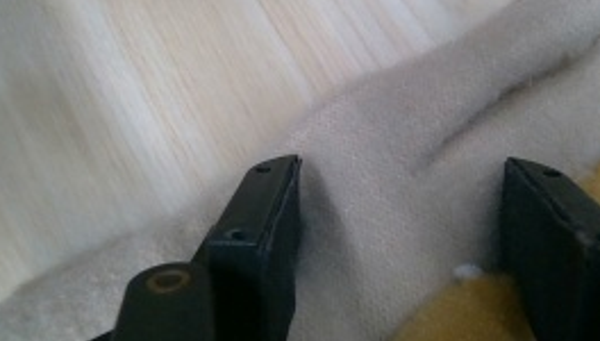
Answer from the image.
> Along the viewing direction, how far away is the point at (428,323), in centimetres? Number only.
8.3
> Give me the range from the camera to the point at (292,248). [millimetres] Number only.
84
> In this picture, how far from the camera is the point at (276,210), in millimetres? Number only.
75
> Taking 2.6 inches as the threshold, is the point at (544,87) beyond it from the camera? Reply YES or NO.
YES
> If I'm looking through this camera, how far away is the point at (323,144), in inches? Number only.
3.7
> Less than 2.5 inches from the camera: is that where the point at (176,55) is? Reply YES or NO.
NO
